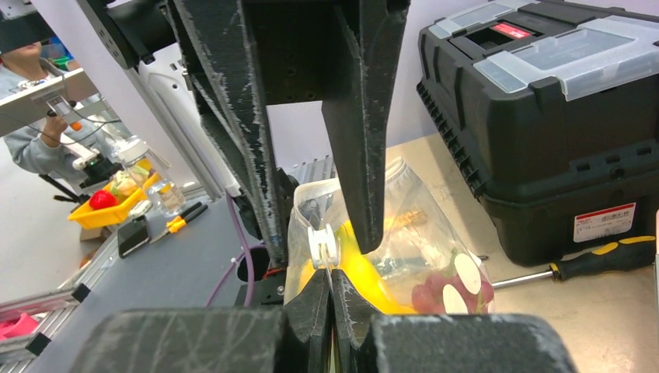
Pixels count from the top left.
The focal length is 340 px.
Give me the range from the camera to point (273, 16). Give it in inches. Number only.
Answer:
4.8
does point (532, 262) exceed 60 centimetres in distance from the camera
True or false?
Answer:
False.
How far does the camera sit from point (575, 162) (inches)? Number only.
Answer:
11.7
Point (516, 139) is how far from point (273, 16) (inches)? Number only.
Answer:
9.7
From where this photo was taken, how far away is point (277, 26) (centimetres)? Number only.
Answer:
12.6
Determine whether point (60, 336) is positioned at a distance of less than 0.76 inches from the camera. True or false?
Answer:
False.
